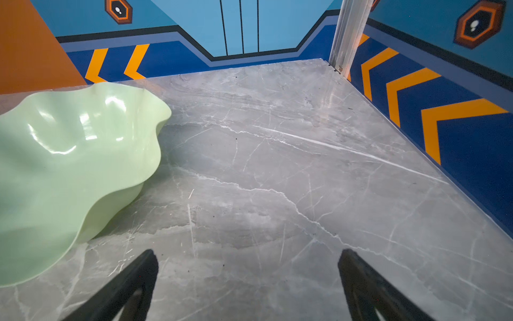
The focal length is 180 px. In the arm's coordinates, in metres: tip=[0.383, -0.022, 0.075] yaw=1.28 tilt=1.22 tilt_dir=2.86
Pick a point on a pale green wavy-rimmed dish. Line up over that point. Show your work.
Pale green wavy-rimmed dish: pixel (81, 149)
Going straight down, the gripper lands at: (252, 285)
Error right in the picture ≈ -0.223 m
Error up in the picture ≈ 0.144 m
Picture right, in the arm's axes = (cos(yaw), sin(yaw)) = (cos(1.28), sin(1.28)) = (0.287, 0.958)
Picture up, in the arm's axes = (-sin(yaw), cos(yaw)) = (-0.958, 0.287)
Move = error right * picture right + error up * picture up = -0.223 * (0.287, 0.958) + 0.144 * (-0.958, 0.287) = (-0.202, -0.172) m
Target = tip + move = (0.383, -0.022) + (-0.202, -0.172) = (0.181, -0.194) m
Length of the move = sqrt((-0.202)^2 + (-0.172)^2) = 0.265 m
Lined up before the move (within 0.02 m)? 0.265 >= 0.02, so no
